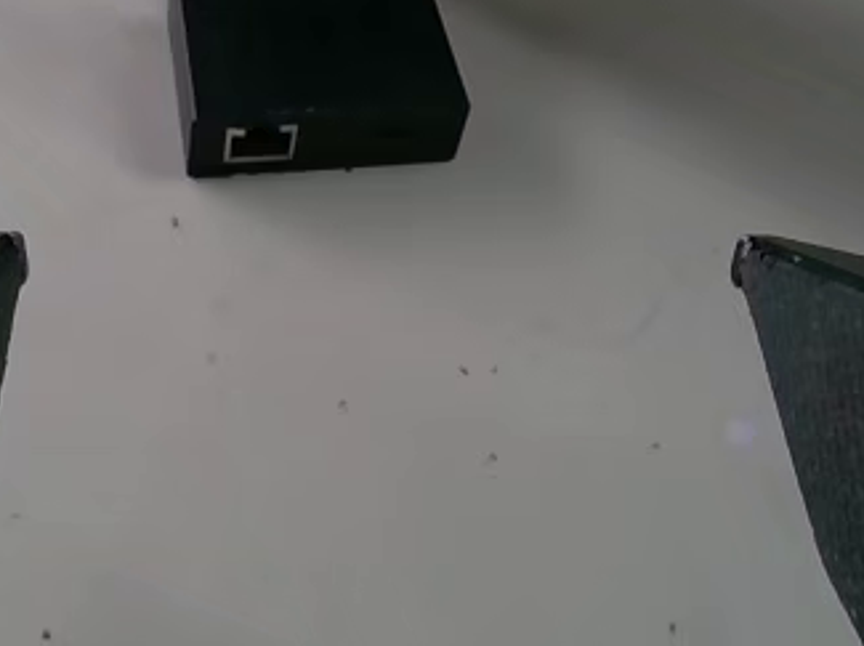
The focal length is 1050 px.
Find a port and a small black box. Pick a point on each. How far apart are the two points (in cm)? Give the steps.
Port: pixel (245, 142), depth ≈ 19.7 cm
Small black box: pixel (312, 67), depth ≈ 20.2 cm
Difference across the image ≈ 1.9 cm
Depth difference = 20.2 - 19.7 = 0.5 cm
Total distance = √(difference across the image² + depth difference²) = √(1.9² + 0.5²) = 2.0 cm
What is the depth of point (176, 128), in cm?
20.7
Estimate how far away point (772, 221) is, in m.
0.203
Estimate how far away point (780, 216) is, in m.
0.204
